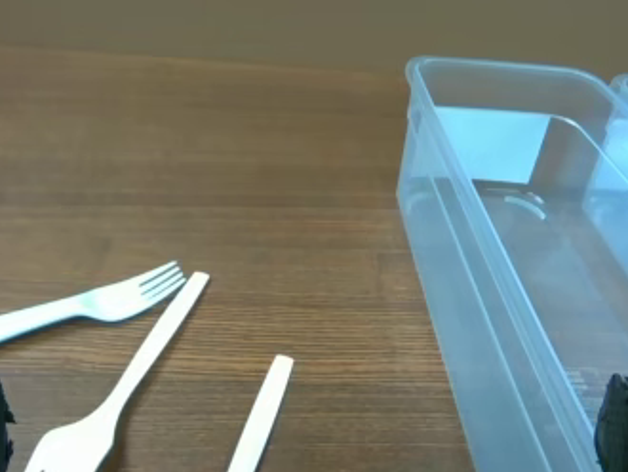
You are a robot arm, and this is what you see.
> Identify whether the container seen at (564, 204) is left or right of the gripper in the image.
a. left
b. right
b.
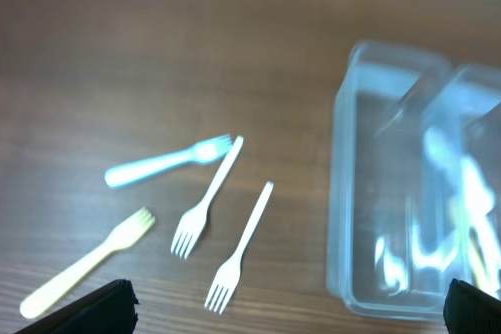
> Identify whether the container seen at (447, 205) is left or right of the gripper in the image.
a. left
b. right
b.
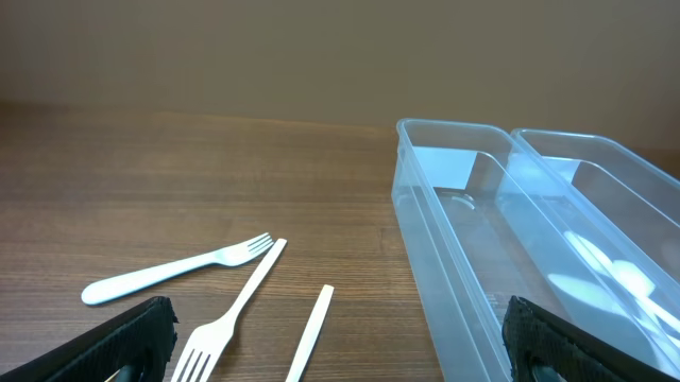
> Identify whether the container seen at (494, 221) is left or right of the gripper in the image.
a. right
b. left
a.
